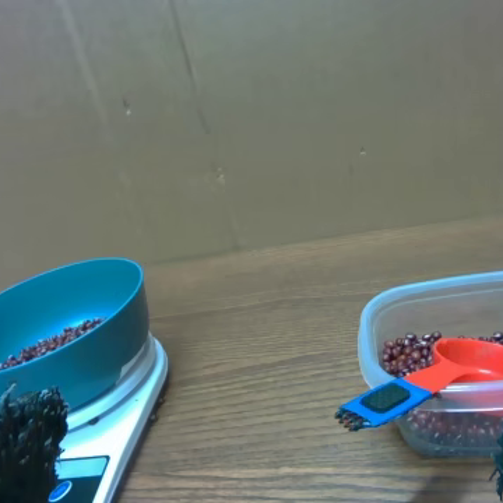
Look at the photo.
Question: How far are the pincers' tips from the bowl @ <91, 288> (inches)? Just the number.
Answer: 15.8

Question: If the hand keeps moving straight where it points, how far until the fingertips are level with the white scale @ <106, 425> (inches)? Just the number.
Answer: 7.4

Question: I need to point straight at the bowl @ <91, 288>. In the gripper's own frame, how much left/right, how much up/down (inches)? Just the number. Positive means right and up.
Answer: -7.7, -5.8

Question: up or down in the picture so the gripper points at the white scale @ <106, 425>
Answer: down

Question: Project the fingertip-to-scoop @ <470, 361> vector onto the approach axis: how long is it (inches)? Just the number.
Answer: 6.2

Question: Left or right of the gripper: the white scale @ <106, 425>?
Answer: left

